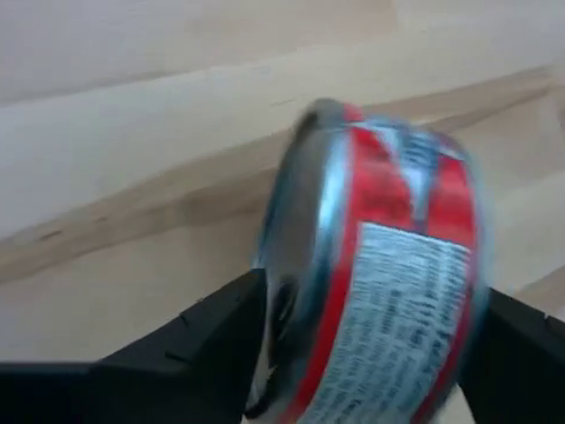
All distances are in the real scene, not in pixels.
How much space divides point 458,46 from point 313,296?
16.8cm

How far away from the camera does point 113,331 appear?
5.14 inches

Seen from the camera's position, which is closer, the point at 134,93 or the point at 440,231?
the point at 440,231

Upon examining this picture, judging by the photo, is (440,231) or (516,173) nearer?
(440,231)

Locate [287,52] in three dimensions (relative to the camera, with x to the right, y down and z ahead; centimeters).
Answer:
(0.3, -6.6, 15.8)

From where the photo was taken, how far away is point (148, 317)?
0.134 meters

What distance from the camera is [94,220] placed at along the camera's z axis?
0.134 m

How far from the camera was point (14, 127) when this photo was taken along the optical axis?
132 mm

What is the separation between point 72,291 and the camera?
13.0 centimetres

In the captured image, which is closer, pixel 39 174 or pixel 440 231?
pixel 440 231

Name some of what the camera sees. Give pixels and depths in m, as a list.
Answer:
- short can (392,271): 0.066 m

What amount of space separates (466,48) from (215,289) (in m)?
0.163

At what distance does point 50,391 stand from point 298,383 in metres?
0.045

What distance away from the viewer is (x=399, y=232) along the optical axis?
6.7 cm

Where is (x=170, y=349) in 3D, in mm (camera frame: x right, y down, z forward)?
(-18, 22, 63)

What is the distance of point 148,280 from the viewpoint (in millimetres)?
135

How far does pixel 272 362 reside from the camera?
0.085 m

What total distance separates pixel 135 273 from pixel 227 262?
0.031 metres
